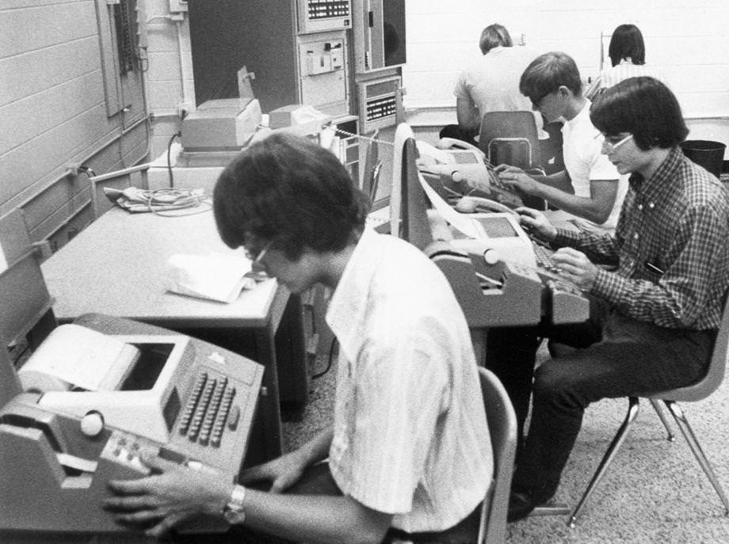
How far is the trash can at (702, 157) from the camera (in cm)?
532.4
